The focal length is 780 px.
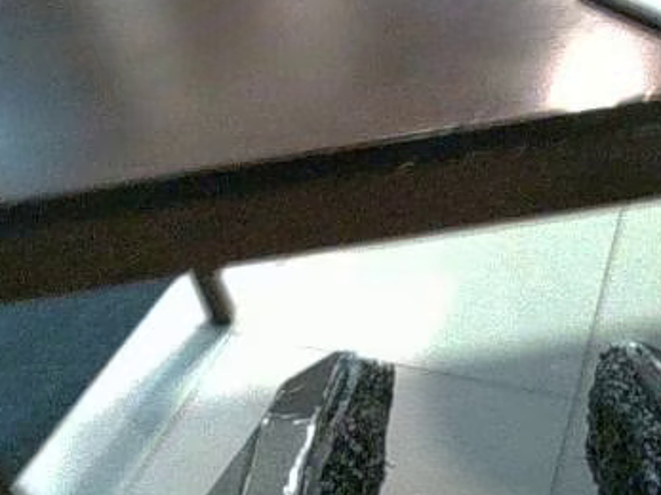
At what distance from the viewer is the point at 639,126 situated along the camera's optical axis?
320 mm

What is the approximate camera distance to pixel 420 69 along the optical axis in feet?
1.206

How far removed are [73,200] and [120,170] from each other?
0.081 feet

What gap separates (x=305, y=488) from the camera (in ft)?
0.254

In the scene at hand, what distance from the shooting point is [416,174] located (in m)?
0.340

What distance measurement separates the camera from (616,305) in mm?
1153

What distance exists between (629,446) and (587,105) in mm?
256

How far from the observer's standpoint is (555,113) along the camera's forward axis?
0.319 meters

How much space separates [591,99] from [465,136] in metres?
0.055

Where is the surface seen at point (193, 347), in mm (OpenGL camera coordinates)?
(-223, -165, -1294)

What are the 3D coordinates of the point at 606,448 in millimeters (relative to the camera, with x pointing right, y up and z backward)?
(35, -26, -96)

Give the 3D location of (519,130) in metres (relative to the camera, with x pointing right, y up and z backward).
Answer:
(0.080, 0.049, -0.324)

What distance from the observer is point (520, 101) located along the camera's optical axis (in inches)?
12.98

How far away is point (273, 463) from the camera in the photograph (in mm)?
80

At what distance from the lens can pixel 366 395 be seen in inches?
3.89
